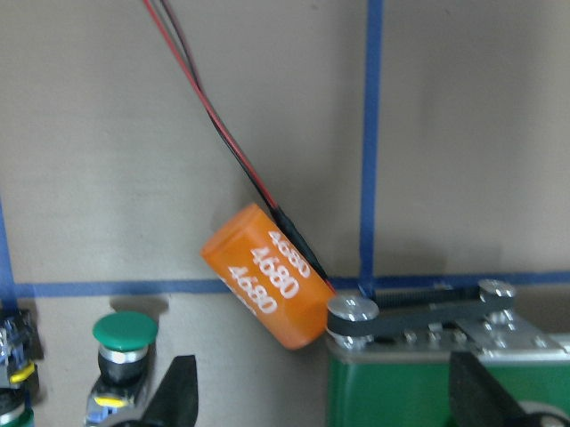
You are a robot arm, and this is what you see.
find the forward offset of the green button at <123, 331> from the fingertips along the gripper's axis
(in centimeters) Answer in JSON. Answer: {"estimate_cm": 9.0}
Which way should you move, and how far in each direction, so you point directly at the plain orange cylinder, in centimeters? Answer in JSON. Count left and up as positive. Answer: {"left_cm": 3.4, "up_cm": 2.8}
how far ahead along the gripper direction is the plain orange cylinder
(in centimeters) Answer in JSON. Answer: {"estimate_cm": 7.4}
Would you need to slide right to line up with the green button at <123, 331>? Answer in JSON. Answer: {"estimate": false}
